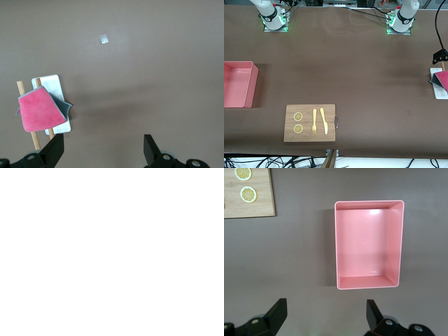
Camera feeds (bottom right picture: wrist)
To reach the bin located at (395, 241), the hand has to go right.
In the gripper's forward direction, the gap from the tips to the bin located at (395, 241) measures 37.1 centimetres.
